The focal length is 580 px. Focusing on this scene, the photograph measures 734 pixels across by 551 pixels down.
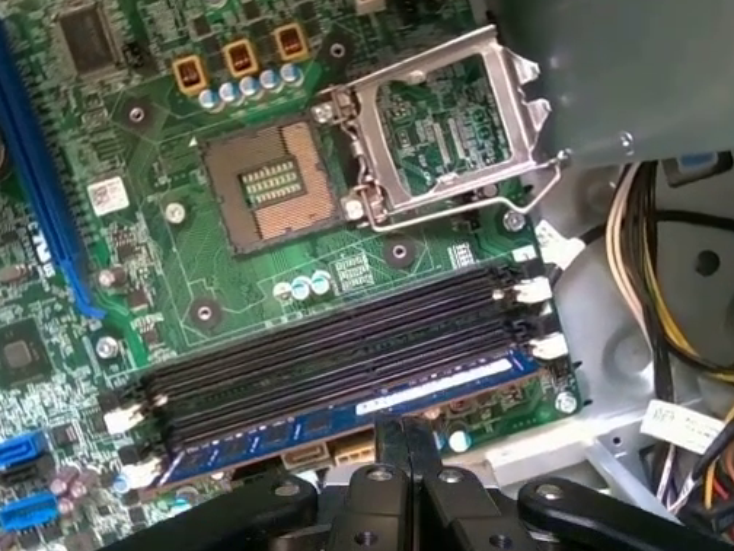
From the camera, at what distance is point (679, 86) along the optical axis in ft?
0.371

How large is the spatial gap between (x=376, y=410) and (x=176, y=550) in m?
0.107

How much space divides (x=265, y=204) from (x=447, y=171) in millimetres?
66

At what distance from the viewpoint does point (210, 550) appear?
0.091 m

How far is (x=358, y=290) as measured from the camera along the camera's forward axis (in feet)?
0.695

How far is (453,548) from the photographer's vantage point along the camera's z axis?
94 millimetres

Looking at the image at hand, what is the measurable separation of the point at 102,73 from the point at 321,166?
83mm

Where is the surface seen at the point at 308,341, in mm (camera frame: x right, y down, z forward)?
(-21, 24, 209)

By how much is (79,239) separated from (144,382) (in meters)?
0.056

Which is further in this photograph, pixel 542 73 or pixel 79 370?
pixel 79 370

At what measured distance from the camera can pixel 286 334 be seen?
207 mm

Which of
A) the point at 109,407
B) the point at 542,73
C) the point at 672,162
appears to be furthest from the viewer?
the point at 672,162

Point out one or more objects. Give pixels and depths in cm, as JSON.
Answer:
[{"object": "ram", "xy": [348, 421], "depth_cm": 19.3}, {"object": "processor socket", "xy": [442, 124], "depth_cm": 20.5}, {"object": "green motherboard", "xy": [188, 279], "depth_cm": 21.0}]

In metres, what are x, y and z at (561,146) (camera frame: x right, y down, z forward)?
(0.061, -0.041, 0.180)

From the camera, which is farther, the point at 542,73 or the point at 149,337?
the point at 149,337

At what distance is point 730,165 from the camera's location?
0.717 ft

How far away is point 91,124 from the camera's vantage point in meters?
0.201

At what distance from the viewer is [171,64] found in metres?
0.199
